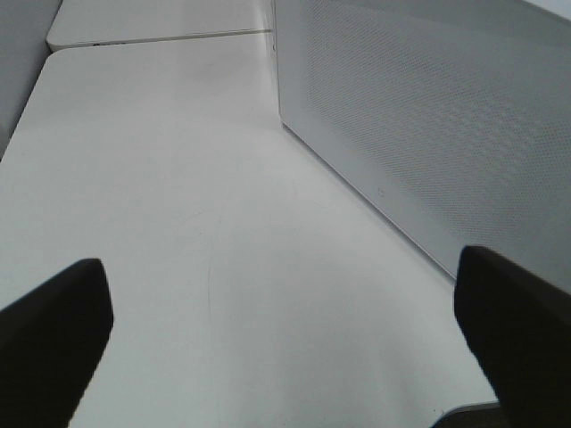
- Ignoring left-right and up-down, how far ahead of the fingers along the gripper's pointing direction is the microwave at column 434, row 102?
A) 21 centimeters
B) 15 centimeters
- A) 21 centimeters
- sideways + vertical offset from gripper axis to the microwave
A) left: 11 centimeters; down: 2 centimeters
B) right: 11 centimeters; down: 2 centimeters
C) right: 11 centimeters; up: 2 centimeters
D) left: 11 centimeters; up: 2 centimeters
- C) right: 11 centimeters; up: 2 centimeters
